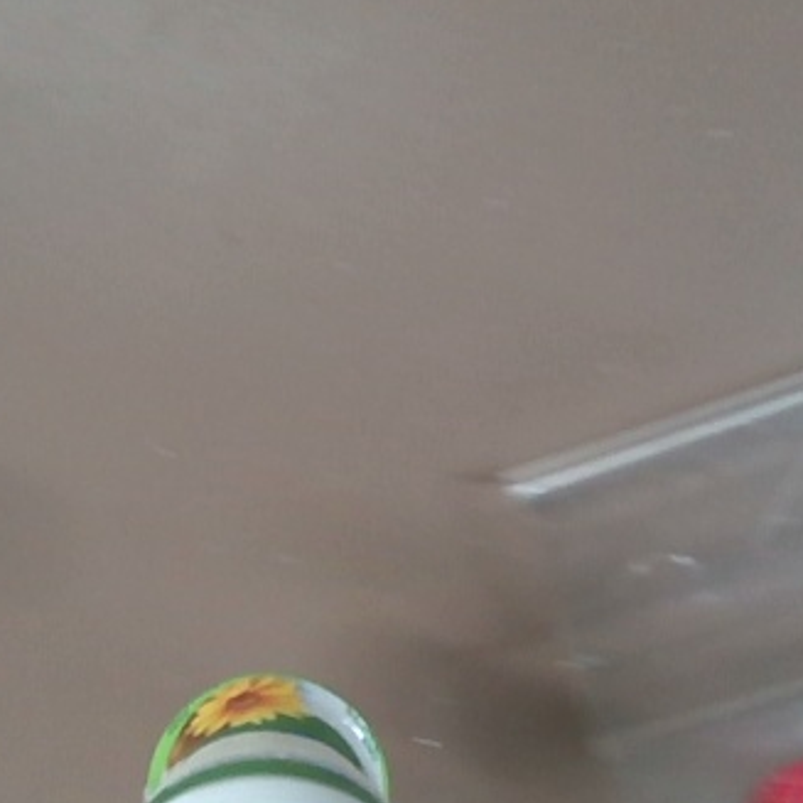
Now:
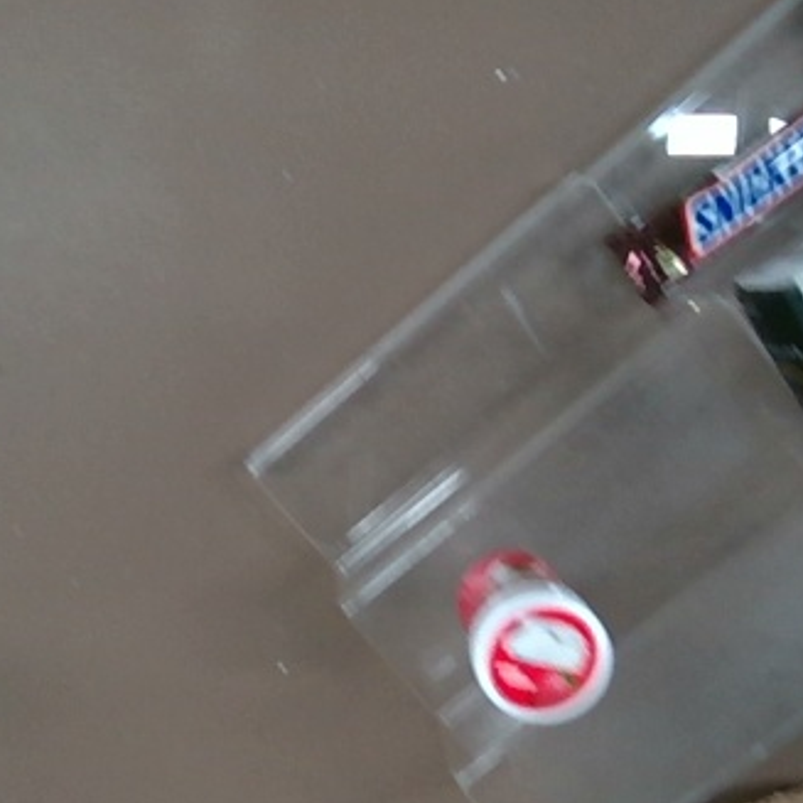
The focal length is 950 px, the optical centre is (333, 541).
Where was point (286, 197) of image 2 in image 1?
[711, 158]
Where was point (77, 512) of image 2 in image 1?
[254, 459]
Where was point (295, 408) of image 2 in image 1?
[595, 438]
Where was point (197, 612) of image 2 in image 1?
[354, 641]
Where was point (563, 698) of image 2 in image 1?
out of view
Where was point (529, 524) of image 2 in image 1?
out of view
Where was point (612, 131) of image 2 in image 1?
out of view
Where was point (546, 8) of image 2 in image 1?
out of view
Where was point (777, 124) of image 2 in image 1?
out of view
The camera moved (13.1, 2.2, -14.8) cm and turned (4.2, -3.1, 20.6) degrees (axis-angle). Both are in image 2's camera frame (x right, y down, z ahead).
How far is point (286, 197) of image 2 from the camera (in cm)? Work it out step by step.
Same point in image 1: (711, 158)
Lens distortion: small
Corrected for the turn = (711, 158) rotated by (-4.2, 3.1, -20.6) degrees = (612, 114)
Shift in x = 612 - 286 = 326 px
Pixels from centre = 612 - 333 = 279 px
Depth = (focal length × move right - pixels from centre × move ahead) / shift = (950 × 13.1 - 279 × (-14.8)) / 326 = (12445 - (-4129.2)) / 326 = 16574.2 / 326 = 50.8 cm
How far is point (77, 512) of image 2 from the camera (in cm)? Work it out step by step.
Same point in image 1: (254, 459)
Lens distortion: small
Corrected for the turn = (254, 459) rotated by (-4.2, 3.1, -20.6) degrees = (293, 551)
Shift in x = 293 - 77 = 216 px
Pixels from centre = 293 - 333 = -40 px
Depth = (focal length × move right - pixels from centre × move ahead) / shift = (950 × 13.1 - (-40) × (-14.8)) / 216 = (12445 - 592) / 216 = 11853 / 216 = 54.9 cm
